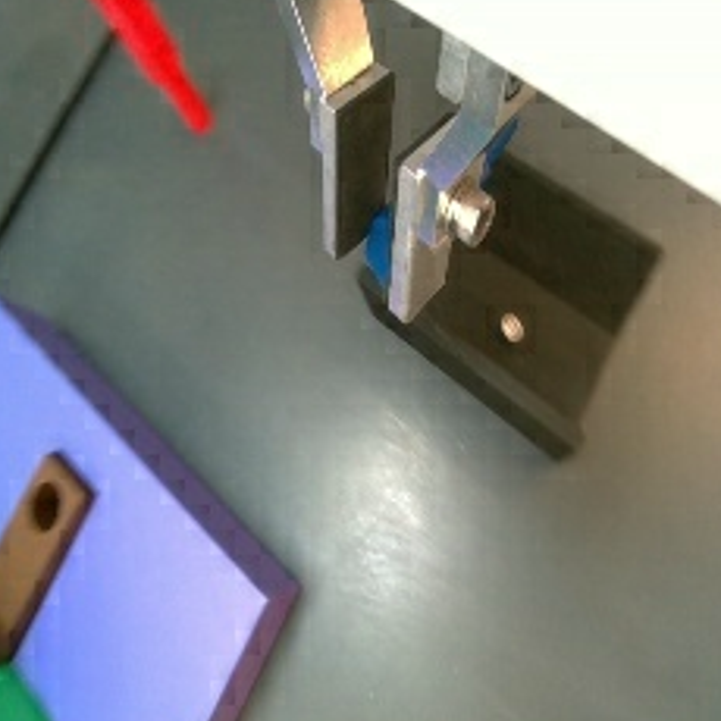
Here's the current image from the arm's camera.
Question: farther from camera: the spot at column 572, row 525 or the spot at column 368, row 4?
Answer: spot at column 368, row 4

Question: Tell me the distance from the viewpoint to the spot at column 164, row 336. In cm, please. Round it. Digits only.
Answer: 32

Question: Give me the range from the camera to the spot at column 42, row 418. In cm, please. Round it. Digits only.
Answer: 26

Question: From the spot at column 572, row 525, how far is the spot at column 42, row 418? In cm, please. Round it. Digits only.
Answer: 28

Question: Camera-to-spot at column 92, row 289 range? In cm, please. Round it. Digits only.
Answer: 34

